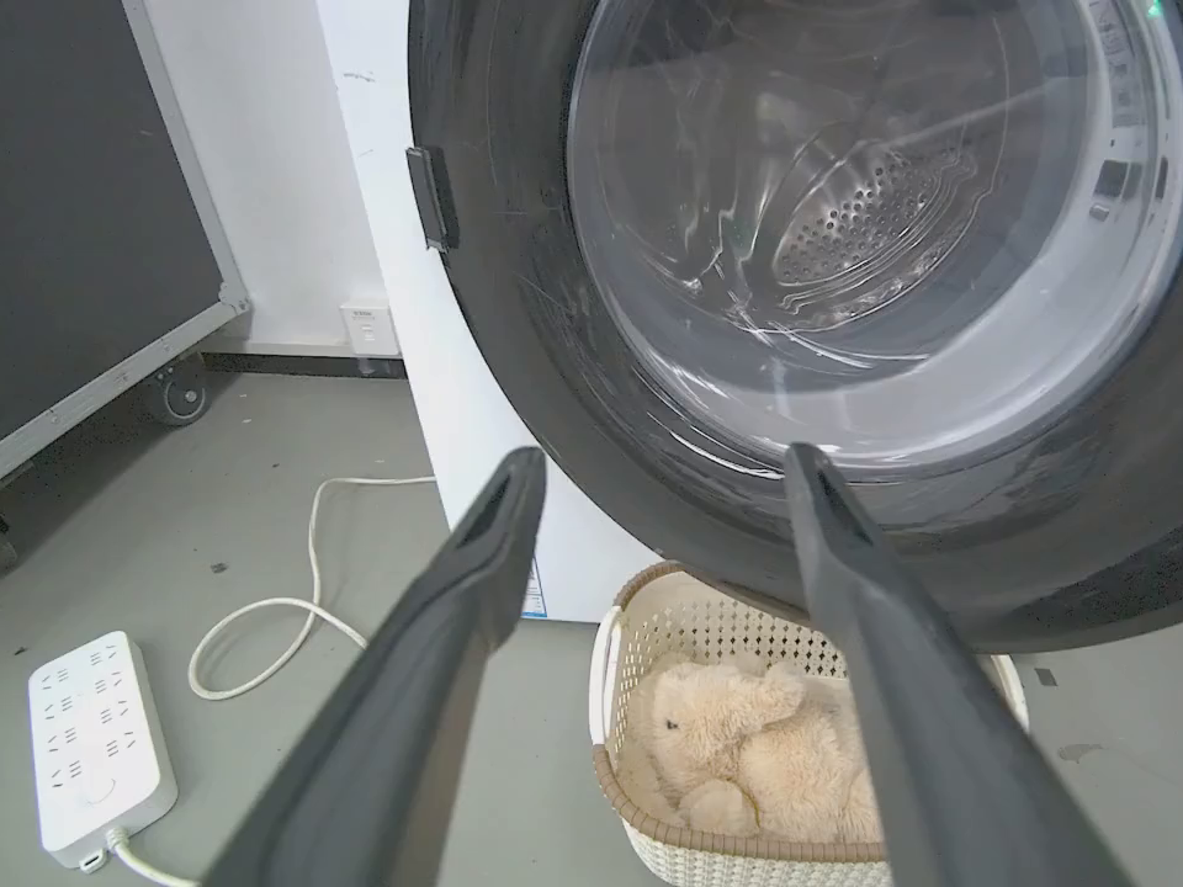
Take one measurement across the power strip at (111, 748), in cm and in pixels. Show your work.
Actual size ≈ 11.0 cm
Edge pixels: (35, 769), (161, 735)
Size in the image = √((161 - 35)² + (769 - 735)²) = 131 px
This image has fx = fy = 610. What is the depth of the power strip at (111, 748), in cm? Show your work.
Distance from the camera = focal length × actual size / size in the image = 610 × 11.0 / 131 = 51.2 cm
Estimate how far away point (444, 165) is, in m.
0.360
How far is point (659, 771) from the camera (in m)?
0.446
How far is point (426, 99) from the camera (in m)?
0.340
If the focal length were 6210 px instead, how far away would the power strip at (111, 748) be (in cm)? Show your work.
Distance from the camera = focal length × actual size / size in the image = 6210 × 11.0 / 131 = 521.5 cm
